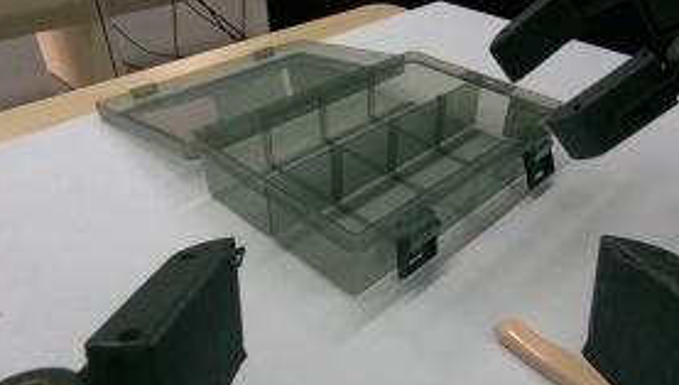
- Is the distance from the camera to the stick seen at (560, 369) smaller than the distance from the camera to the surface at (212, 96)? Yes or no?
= Yes.
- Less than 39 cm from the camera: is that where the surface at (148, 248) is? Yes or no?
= Yes.
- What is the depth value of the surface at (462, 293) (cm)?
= 26.2
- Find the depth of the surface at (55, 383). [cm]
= 6.4
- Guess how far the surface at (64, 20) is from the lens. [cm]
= 151.4
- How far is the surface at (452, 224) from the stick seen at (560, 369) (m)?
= 0.105
